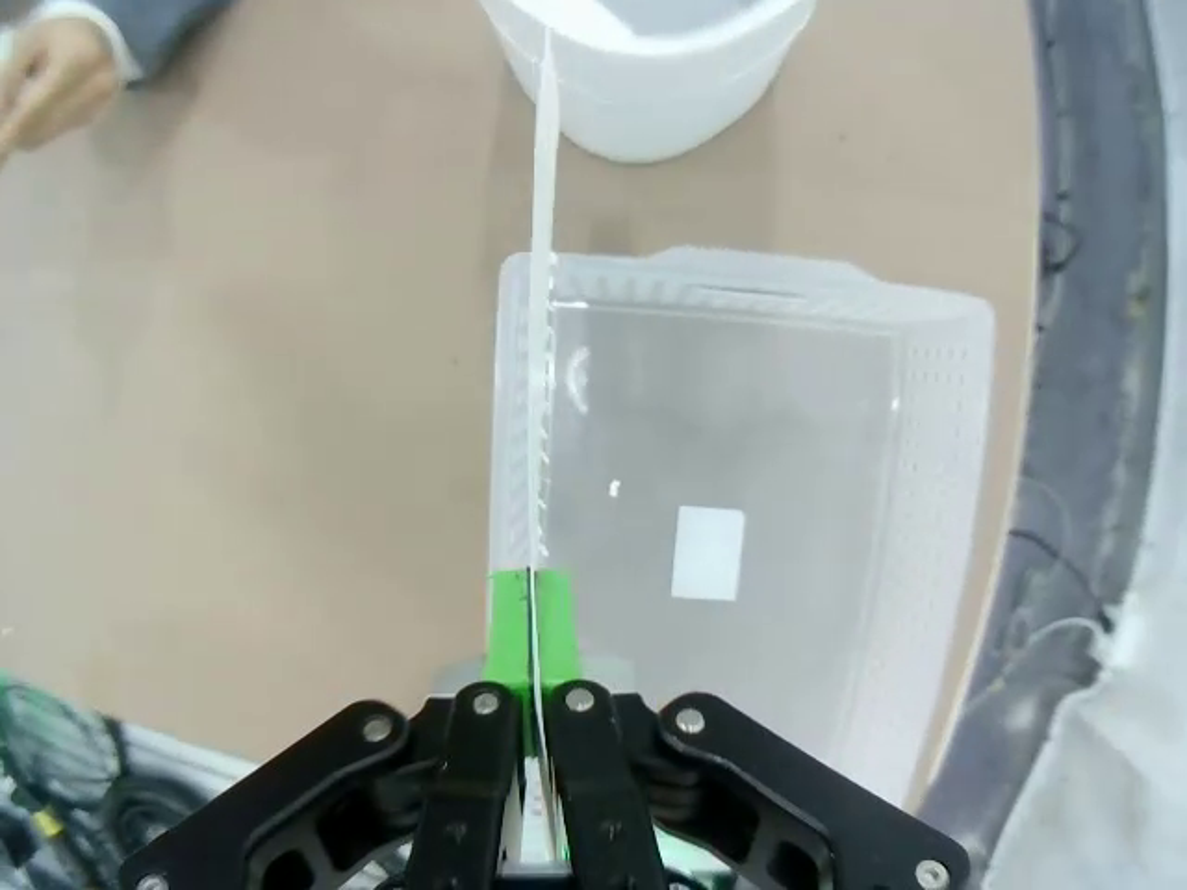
**Question:** is the small white label thinner than 0.7 inches across
Answer yes or no.
**Answer:** No

**Question:** Which of the two, the small white label or the basket, is further from the camera?
**Answer:** small white label

